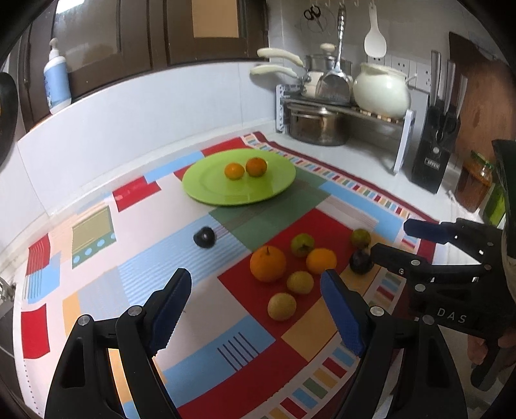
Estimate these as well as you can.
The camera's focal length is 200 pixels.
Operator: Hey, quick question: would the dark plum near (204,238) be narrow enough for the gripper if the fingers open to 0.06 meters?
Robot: Yes
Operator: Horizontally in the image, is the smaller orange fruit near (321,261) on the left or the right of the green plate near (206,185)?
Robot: Right
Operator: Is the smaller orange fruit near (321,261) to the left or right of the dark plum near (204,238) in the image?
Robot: Right
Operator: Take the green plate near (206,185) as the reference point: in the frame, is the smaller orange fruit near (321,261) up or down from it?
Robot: Down
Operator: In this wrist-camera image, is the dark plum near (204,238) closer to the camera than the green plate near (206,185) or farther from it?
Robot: Closer
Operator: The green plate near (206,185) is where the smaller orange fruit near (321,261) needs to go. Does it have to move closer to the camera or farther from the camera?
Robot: Farther
